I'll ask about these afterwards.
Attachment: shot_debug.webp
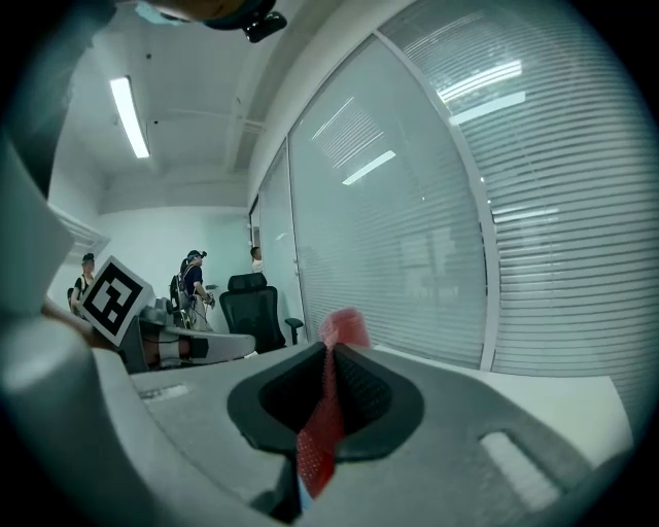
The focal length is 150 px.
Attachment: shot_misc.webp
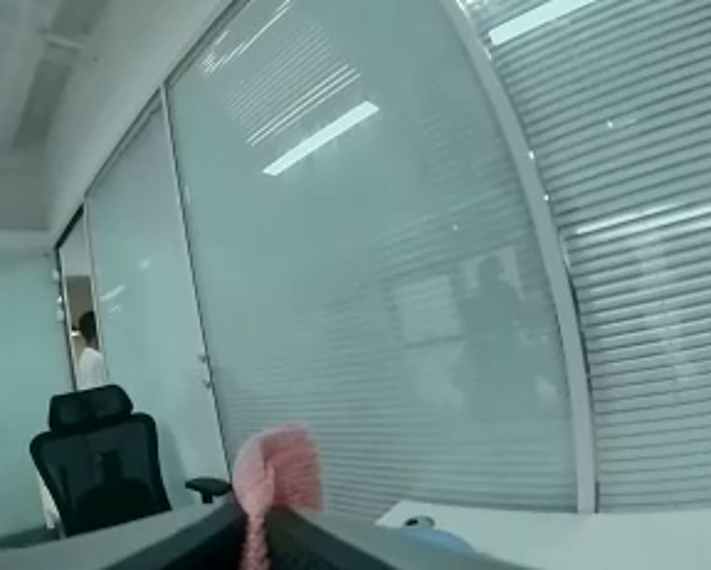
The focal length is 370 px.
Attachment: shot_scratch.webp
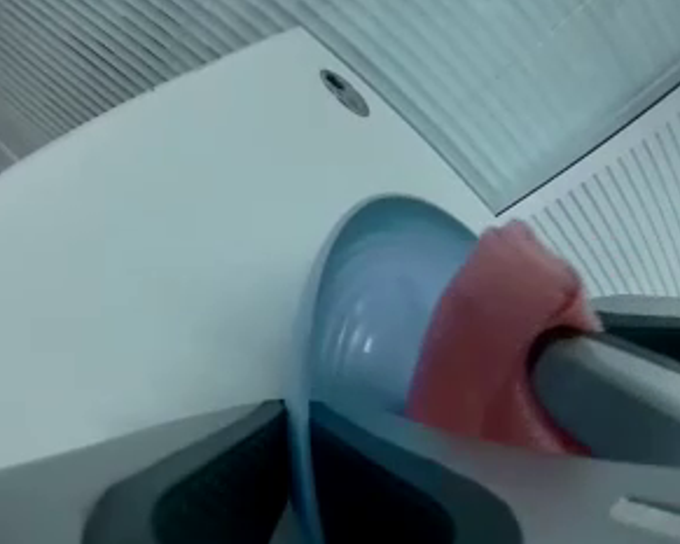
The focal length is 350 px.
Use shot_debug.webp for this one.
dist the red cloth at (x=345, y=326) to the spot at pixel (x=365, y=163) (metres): 0.73
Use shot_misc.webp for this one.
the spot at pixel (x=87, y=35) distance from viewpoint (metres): 1.99
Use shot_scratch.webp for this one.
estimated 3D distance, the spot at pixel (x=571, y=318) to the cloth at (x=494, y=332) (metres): 0.02
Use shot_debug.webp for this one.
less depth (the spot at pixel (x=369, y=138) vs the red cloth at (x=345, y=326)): red cloth at (x=345, y=326)
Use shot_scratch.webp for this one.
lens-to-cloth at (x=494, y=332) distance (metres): 0.10
